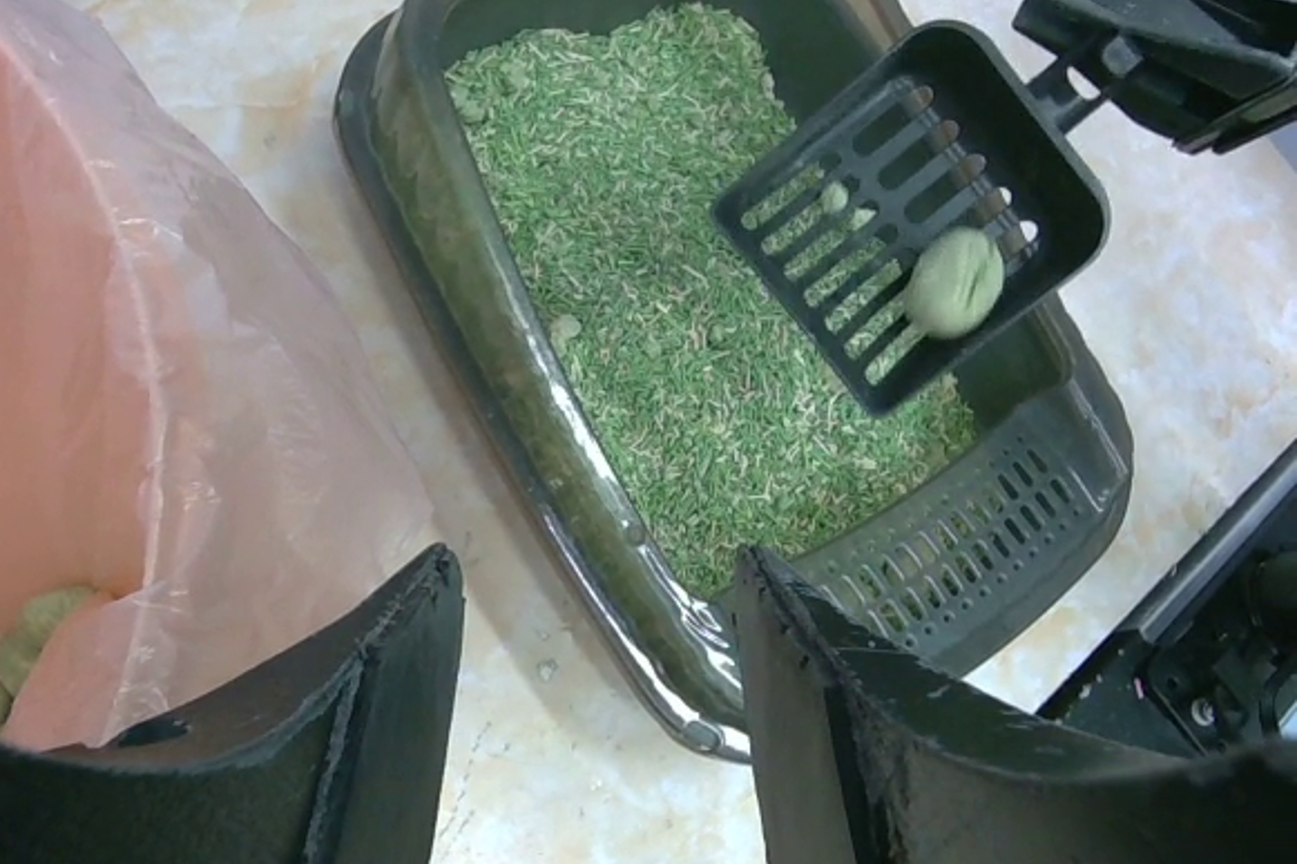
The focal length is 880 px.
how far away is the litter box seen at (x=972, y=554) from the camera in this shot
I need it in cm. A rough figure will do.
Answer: 35 cm
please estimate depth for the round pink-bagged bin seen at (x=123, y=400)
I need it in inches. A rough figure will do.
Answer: 5 in
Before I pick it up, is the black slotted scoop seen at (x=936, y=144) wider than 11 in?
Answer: No
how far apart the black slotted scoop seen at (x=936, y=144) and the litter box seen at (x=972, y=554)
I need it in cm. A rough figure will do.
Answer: 16 cm
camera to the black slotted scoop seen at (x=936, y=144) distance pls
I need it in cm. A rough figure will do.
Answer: 31 cm
